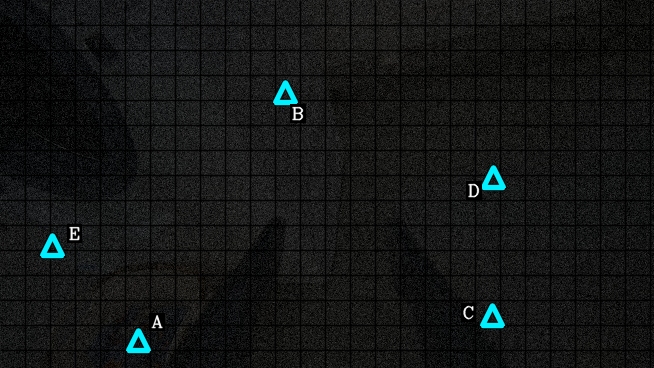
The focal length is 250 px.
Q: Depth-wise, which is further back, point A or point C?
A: point A
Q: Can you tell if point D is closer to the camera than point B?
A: no
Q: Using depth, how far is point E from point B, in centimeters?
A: around 55.9 centimeters
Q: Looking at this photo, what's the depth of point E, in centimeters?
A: around 47.1 centimeters
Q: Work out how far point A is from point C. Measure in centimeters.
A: around 58.6 centimeters
